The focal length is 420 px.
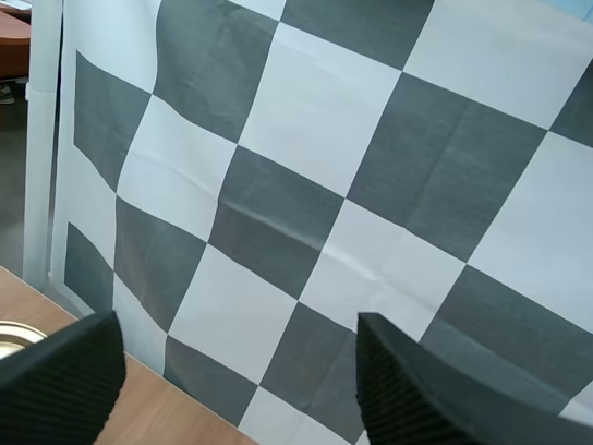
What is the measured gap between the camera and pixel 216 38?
20.01 inches

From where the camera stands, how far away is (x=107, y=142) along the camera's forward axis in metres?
0.62

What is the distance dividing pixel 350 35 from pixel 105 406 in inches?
17.07

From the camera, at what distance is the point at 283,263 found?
556 mm

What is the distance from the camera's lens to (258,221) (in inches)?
21.82

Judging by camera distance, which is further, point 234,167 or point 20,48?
point 20,48

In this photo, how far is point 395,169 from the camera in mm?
462

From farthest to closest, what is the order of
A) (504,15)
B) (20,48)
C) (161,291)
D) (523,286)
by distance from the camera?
(20,48), (161,291), (523,286), (504,15)

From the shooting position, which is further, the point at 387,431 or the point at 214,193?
the point at 214,193

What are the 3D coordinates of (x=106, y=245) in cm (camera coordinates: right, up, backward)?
(-31.6, -3.9, -69.3)

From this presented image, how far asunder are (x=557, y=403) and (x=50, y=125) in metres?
0.80

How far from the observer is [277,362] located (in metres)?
0.60

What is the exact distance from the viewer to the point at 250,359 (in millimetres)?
614

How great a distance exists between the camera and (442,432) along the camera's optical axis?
0.07m

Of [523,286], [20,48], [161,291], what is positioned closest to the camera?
[523,286]

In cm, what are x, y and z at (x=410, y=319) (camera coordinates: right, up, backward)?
(13.4, -11.3, -50.1)

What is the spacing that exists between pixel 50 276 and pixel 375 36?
746 millimetres

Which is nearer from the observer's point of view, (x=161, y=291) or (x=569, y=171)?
(x=569, y=171)

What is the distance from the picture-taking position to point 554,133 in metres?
0.40

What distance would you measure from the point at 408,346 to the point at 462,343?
43.0 centimetres

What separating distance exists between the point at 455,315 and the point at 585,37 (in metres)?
0.30

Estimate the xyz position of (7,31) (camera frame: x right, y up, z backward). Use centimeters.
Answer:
(-125.6, 83.1, -177.0)

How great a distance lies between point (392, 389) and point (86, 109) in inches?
26.24
